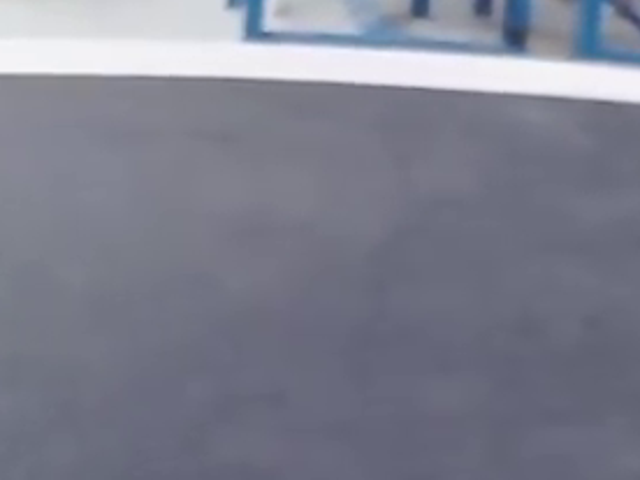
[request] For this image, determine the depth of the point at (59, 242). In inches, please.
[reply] 26.5 in
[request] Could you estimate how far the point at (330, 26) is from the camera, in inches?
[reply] 162.8 in
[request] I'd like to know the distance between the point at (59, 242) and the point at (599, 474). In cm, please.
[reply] 31.8 cm
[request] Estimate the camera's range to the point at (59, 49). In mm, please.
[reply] 1039 mm
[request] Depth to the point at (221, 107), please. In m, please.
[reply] 0.914 m
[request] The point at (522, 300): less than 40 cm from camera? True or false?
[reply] false
